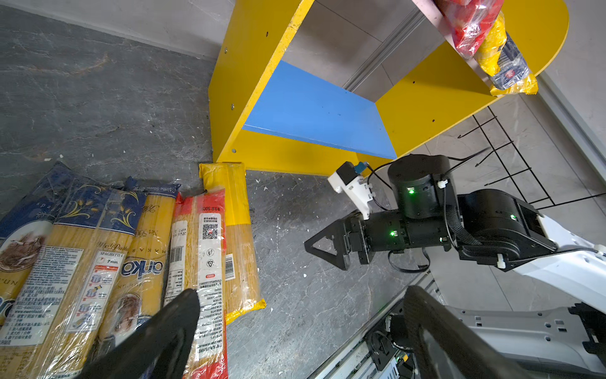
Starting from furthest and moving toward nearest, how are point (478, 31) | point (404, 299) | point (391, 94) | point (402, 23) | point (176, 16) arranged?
point (402, 23) → point (391, 94) → point (176, 16) → point (478, 31) → point (404, 299)

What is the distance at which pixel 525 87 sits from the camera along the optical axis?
37.3cm

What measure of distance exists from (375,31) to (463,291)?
2.825ft

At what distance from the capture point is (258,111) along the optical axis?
38.1cm

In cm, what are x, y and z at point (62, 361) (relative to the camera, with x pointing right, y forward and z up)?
(-25.2, 22.2, -17.8)

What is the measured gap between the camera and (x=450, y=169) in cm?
24.6

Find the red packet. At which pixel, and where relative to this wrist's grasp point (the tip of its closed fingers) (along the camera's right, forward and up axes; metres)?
(203, 262), offset (-0.153, 0.233, -0.069)

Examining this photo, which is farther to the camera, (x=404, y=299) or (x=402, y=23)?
(x=402, y=23)

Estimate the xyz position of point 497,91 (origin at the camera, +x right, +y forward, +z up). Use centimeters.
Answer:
(35.0, 37.9, 14.8)

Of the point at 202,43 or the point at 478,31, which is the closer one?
the point at 478,31

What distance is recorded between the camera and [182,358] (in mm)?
83

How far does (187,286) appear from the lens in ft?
1.007

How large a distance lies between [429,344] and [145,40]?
2.204ft

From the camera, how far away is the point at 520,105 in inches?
22.08

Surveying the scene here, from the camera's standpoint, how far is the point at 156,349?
0.069m

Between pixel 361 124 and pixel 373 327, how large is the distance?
1.602 ft

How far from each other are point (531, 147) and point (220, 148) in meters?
0.766

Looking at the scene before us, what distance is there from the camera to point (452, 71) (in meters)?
0.536
